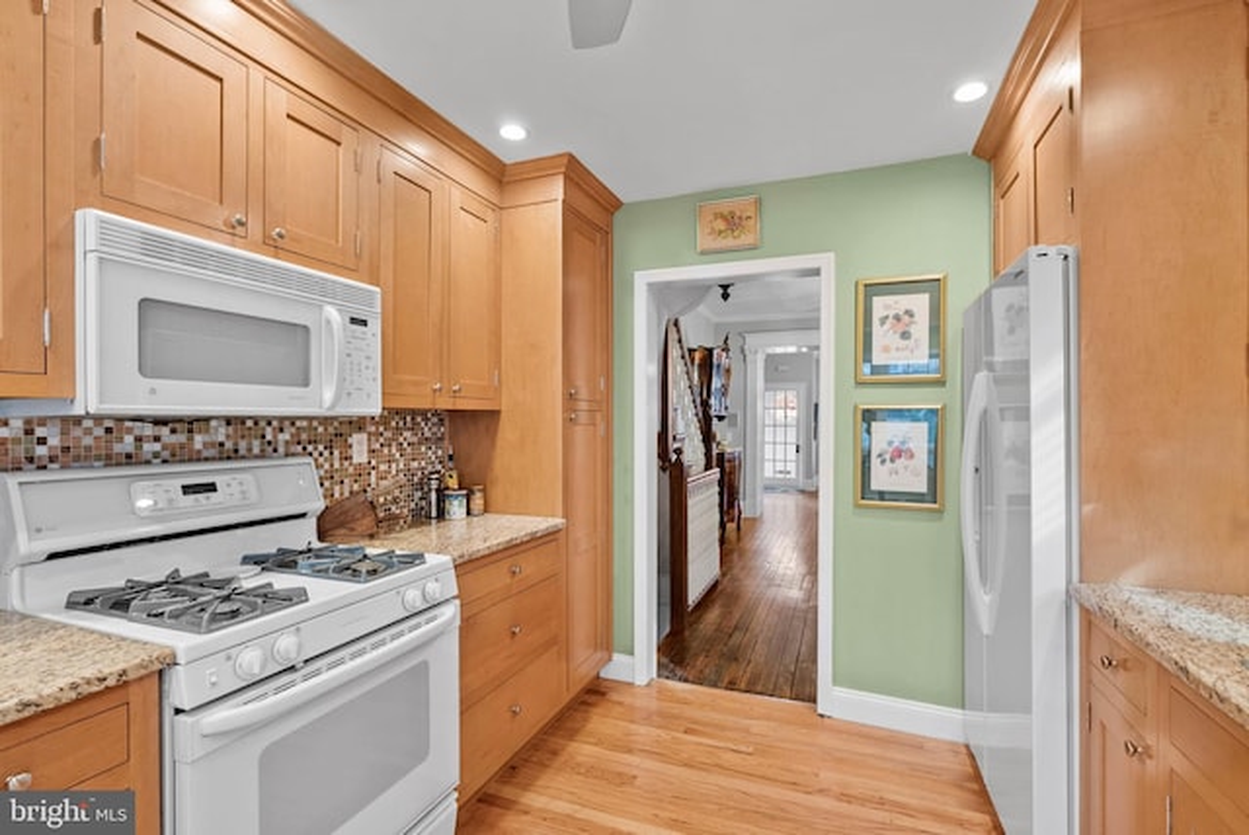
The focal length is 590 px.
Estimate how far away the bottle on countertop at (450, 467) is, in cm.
272.6
